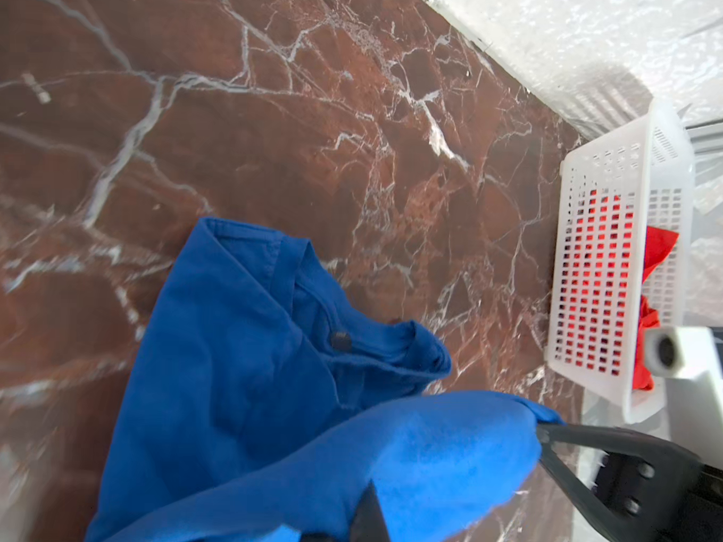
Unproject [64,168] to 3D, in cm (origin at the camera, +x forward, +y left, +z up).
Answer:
(16.1, 13.8, 4.4)

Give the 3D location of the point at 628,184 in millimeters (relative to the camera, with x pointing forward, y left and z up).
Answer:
(418, -298, 90)

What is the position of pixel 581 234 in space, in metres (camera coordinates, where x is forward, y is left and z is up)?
(0.463, -0.274, 0.042)

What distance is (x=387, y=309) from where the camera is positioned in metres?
0.301

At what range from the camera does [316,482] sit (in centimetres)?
8.3

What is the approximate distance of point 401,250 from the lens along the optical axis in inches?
12.23

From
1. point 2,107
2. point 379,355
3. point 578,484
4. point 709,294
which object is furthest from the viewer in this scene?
point 709,294

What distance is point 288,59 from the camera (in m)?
0.234

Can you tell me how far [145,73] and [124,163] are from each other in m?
0.045

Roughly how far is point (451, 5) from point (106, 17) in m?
0.308

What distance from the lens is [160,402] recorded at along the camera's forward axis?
0.181 m

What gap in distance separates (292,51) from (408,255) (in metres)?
0.168

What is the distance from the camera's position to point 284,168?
0.235 m

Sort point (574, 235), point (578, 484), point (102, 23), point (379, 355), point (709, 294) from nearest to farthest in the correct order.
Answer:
point (102, 23) → point (578, 484) → point (379, 355) → point (574, 235) → point (709, 294)

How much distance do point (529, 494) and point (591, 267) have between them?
0.986 ft

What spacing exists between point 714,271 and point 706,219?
73 mm

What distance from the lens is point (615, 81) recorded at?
47.4cm

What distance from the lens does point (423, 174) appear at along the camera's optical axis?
0.325 meters

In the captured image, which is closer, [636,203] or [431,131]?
[431,131]

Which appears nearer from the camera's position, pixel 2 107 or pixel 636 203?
pixel 2 107

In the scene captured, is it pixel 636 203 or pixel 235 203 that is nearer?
pixel 235 203

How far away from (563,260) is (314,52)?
399 mm

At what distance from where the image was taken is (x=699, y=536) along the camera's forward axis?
0.629ft
